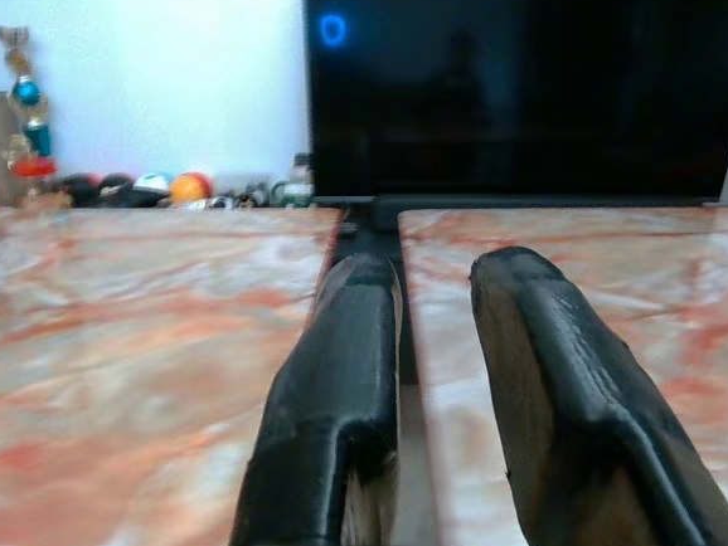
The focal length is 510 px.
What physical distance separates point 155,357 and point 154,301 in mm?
125

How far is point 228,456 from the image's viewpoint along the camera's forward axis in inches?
12.80

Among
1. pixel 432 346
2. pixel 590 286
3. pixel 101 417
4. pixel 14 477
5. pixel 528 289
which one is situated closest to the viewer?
pixel 528 289

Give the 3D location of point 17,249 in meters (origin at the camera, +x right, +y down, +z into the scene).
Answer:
(-0.486, -0.032, 0.707)

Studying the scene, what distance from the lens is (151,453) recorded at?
328 millimetres

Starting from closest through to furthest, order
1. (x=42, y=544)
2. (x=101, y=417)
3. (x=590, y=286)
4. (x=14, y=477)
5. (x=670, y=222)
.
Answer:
(x=42, y=544) < (x=14, y=477) < (x=101, y=417) < (x=590, y=286) < (x=670, y=222)

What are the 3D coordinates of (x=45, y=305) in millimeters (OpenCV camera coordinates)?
(-340, 35, 539)

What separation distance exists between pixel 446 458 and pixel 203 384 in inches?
7.89

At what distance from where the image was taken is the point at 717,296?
526mm

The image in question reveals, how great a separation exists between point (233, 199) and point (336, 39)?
508mm

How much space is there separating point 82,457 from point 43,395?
0.093 metres

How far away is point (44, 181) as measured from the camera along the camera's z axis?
1337 millimetres

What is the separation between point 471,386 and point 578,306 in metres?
0.329

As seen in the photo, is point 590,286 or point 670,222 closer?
point 590,286

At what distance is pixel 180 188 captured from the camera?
4.539 ft

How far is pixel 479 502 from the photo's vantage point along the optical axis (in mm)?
283

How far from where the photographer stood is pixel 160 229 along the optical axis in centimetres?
80.8

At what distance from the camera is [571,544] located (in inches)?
2.96

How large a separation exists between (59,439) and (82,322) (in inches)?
7.36

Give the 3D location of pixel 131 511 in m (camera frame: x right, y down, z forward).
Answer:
(-0.132, 0.136, 0.285)

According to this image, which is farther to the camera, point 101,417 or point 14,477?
point 101,417

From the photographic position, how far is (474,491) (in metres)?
0.291

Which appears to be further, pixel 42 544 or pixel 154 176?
pixel 154 176
